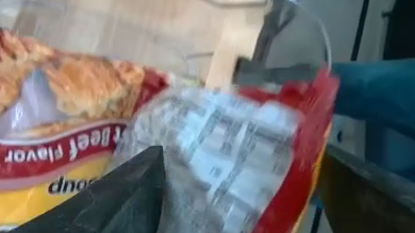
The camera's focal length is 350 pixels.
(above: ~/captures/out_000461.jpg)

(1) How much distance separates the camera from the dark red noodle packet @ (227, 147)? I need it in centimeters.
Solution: 10
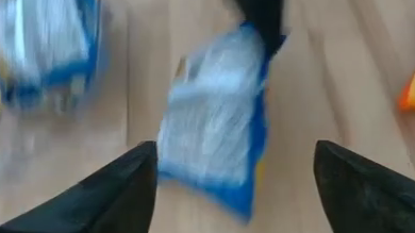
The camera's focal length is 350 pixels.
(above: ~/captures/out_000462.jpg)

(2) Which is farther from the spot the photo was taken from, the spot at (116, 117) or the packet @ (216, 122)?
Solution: spot at (116, 117)
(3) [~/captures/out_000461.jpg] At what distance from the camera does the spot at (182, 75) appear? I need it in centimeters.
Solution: 26
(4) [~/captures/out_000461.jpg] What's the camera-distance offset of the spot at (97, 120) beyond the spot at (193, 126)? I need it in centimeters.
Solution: 6
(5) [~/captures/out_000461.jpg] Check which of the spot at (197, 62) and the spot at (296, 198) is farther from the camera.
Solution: spot at (197, 62)
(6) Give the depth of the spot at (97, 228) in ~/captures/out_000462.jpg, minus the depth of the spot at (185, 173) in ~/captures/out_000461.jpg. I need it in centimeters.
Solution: -4
